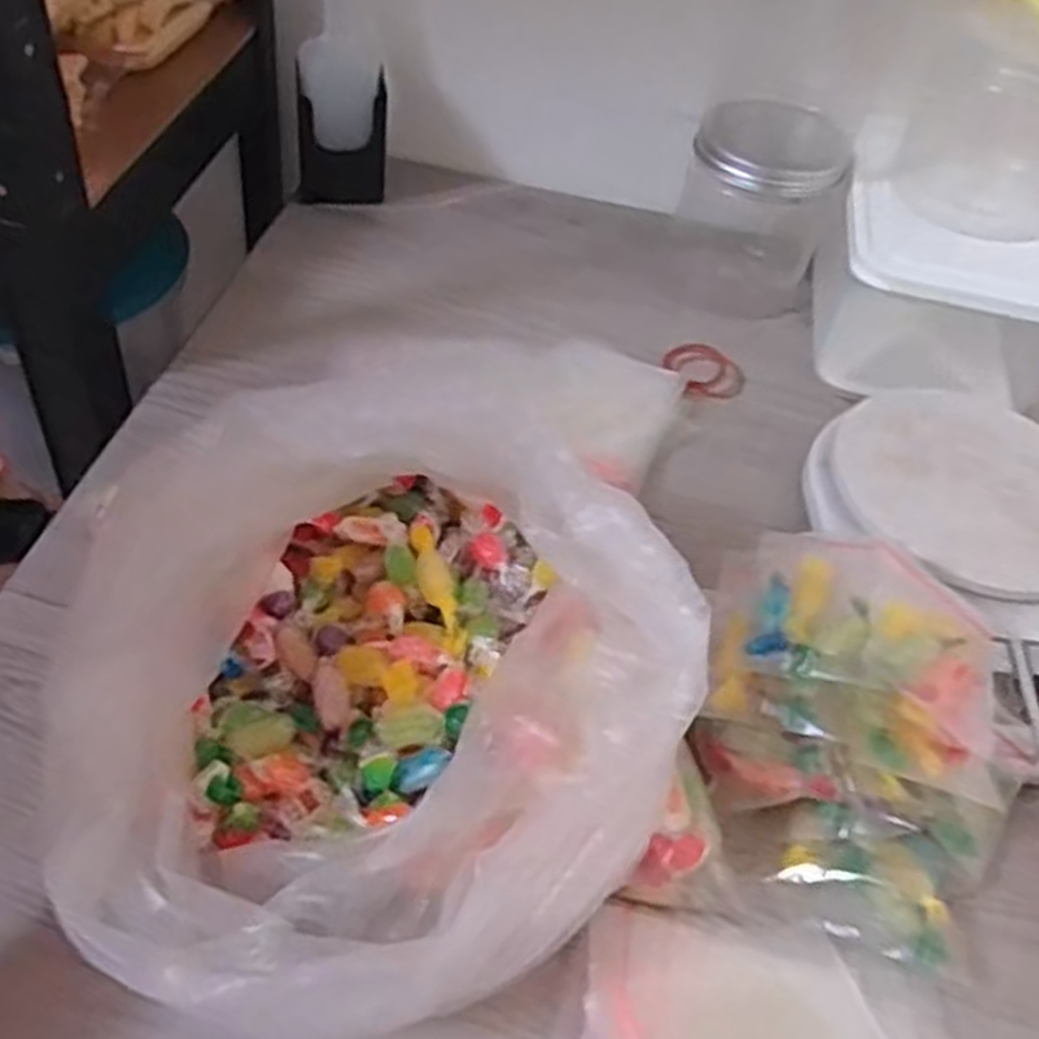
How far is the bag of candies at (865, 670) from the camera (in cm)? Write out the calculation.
Edge pixels: (709, 670), (993, 670)
Physical size ≈ 11.1 cm
Size in the image = 993 − 709 = 284 px
Focal length ≈ 990 px
Depth = focal length × physical size / size in the image = 990 × 11.1 / 284 = 38.7 cm
